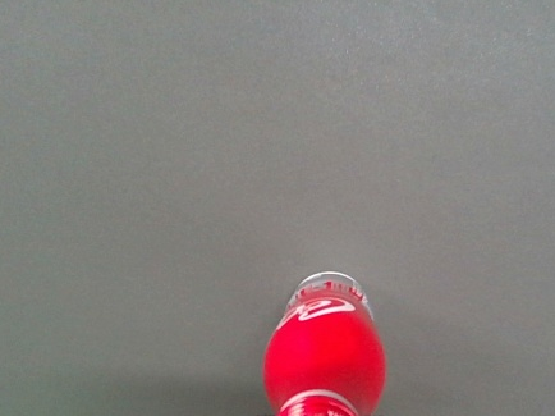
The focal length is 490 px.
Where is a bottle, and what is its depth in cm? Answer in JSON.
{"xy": [325, 362], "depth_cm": 17.4}
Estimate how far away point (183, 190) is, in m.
0.307
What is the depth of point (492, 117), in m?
0.299
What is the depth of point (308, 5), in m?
0.288
